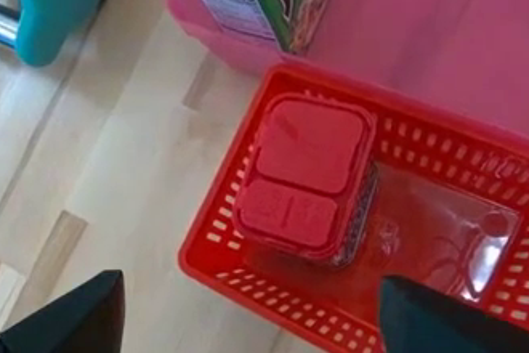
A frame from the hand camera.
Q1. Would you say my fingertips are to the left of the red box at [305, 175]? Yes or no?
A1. Yes.

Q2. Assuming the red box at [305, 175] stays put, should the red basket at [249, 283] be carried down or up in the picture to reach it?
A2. up

